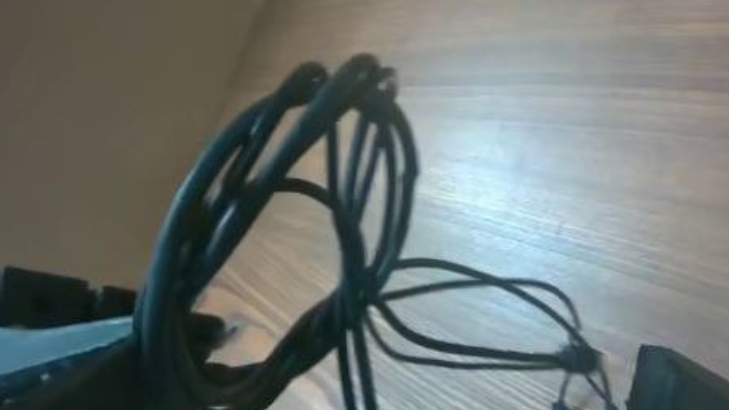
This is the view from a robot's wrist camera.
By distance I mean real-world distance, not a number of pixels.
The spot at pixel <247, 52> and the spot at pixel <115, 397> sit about 99.0 centimetres from each other.
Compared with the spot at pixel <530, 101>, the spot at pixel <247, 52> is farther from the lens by 46.4 centimetres.
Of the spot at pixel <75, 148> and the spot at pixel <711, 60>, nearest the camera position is the spot at pixel <711, 60>.
